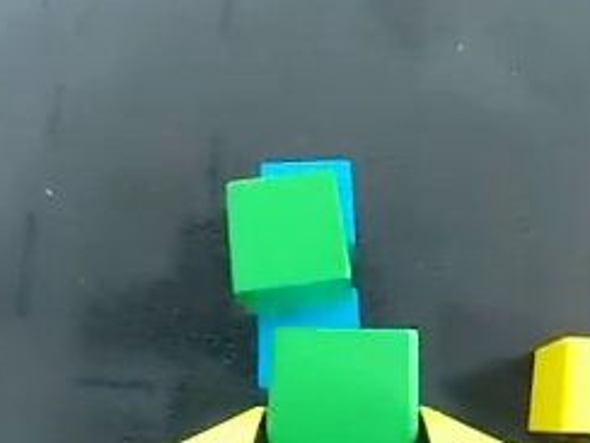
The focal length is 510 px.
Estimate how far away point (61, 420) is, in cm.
16.3
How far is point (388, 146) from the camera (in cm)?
20.8
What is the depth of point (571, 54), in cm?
23.0
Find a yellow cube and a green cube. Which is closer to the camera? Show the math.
Yellow cube: pixel (588, 381), depth ≈ 14.1 cm
Green cube: pixel (342, 381), depth ≈ 10.1 cm
Compare the depths: 10.1 < 14.1
Closer: green cube
